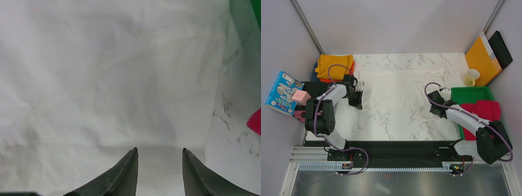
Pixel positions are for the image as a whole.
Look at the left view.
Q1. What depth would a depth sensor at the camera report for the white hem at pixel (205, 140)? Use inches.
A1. 7.1 inches

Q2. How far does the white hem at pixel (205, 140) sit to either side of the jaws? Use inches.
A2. right: 1.5 inches

